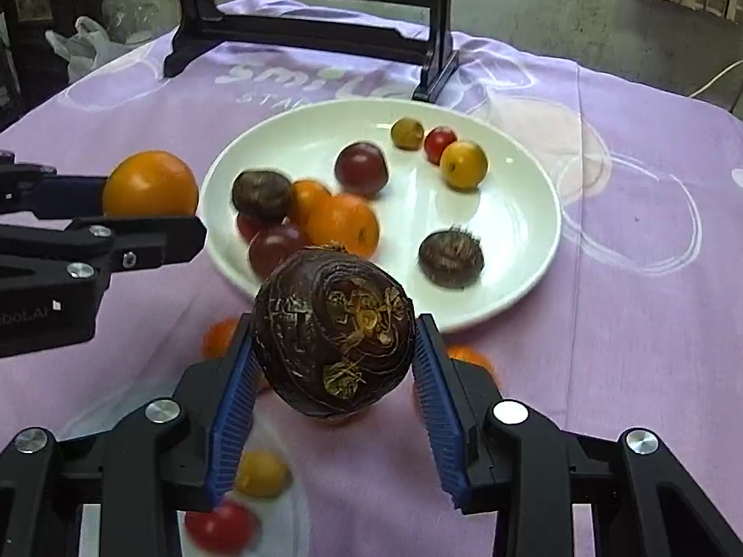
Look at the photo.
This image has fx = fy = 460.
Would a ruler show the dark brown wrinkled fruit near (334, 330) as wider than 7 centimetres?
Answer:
No
